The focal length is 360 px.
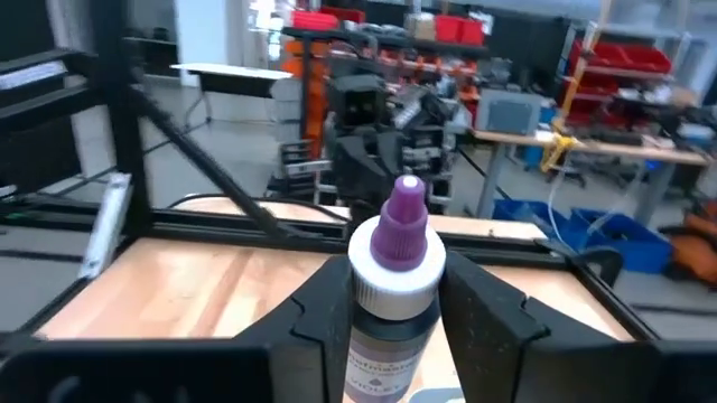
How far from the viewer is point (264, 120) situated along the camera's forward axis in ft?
15.321

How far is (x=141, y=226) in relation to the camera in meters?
0.564

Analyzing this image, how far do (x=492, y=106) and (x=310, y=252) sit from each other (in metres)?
1.803

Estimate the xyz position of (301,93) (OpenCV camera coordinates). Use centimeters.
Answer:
(-39.0, -74.1, 241.7)

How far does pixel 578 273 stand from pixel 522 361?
63.9cm

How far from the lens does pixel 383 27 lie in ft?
6.562

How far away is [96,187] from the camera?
2.619 metres

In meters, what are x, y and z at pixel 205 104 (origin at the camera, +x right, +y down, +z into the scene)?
(-2.019, -1.302, 4.709)

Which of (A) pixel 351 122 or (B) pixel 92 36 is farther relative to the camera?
(B) pixel 92 36

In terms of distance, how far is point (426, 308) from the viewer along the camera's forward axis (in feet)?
0.325

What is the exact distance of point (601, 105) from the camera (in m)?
3.534

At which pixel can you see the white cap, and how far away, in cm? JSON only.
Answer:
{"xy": [389, 293], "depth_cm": 9.1}

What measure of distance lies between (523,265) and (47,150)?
314.3 centimetres

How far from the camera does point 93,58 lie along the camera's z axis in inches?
19.45

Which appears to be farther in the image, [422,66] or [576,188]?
[576,188]

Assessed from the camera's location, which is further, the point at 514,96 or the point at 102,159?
the point at 102,159

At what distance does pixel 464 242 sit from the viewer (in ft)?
2.100

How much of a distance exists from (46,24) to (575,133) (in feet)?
11.397
